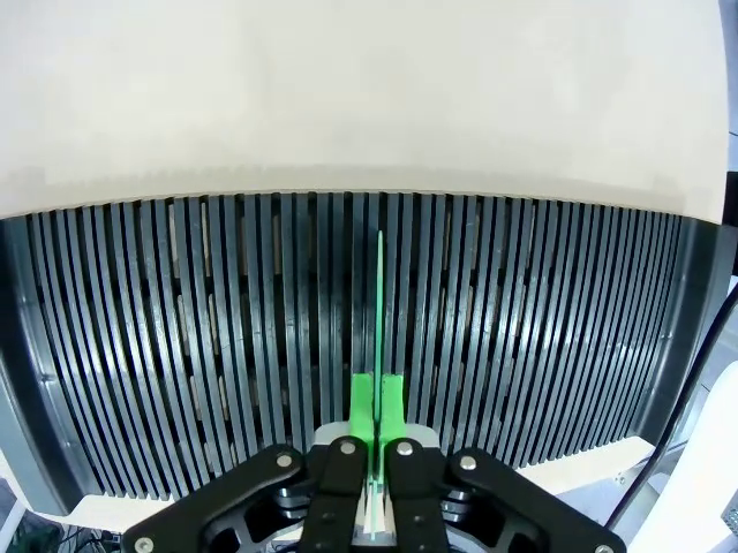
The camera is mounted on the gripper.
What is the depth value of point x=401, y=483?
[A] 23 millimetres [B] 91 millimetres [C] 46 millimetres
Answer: [B]
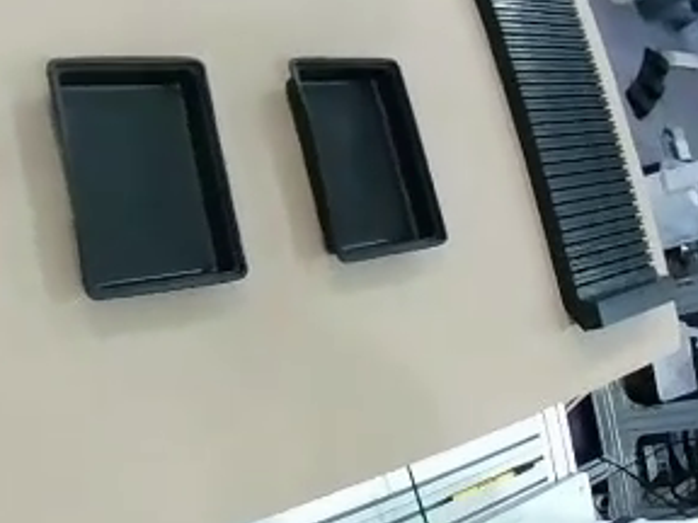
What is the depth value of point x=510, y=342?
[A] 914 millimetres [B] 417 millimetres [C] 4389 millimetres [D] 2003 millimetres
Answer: [A]
